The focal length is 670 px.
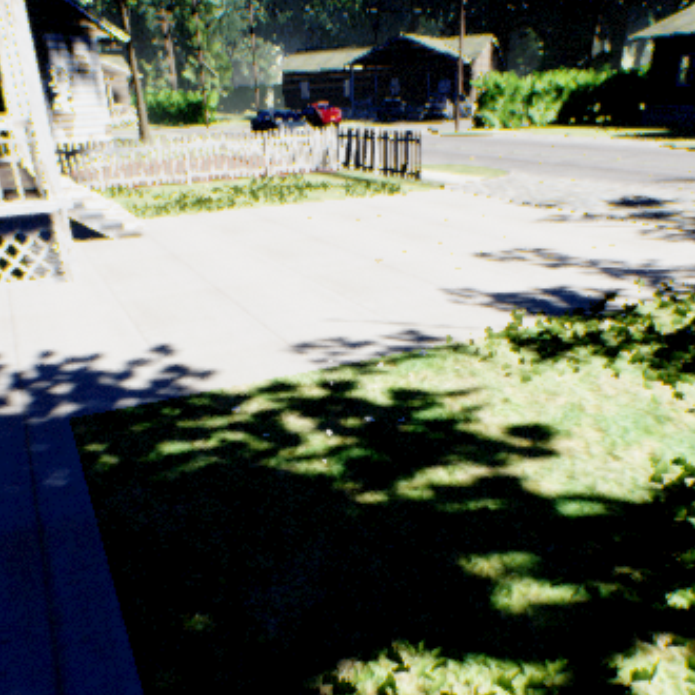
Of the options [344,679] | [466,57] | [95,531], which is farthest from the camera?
[466,57]

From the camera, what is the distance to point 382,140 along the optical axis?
20.2 m

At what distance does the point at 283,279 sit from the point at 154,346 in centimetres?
290

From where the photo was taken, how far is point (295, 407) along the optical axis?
5373mm

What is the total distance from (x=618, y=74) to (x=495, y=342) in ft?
145

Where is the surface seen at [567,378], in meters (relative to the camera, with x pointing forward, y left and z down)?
(5.82, -1.87, 0.29)

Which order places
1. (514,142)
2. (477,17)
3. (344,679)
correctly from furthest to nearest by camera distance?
(477,17)
(514,142)
(344,679)

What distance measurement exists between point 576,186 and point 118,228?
1085 cm

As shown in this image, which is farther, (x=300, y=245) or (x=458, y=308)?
(x=300, y=245)

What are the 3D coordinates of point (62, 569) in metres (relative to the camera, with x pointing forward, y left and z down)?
(3.44, 1.53, 1.20)

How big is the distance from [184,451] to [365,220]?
9767 millimetres

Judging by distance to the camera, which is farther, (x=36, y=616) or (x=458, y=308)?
(x=458, y=308)

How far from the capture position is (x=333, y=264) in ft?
33.4

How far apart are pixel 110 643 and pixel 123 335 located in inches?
187

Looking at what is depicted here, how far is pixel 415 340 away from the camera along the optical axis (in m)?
6.85

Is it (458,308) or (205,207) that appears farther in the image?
(205,207)

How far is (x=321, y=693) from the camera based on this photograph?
262cm

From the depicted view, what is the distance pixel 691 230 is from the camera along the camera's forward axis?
462 inches

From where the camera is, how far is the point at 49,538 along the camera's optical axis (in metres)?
3.72

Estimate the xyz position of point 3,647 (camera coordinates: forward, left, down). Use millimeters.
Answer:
(2900, 1589, 1383)

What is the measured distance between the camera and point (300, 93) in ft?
246

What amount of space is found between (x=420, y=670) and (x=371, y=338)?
4494mm

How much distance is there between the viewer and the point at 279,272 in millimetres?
9795
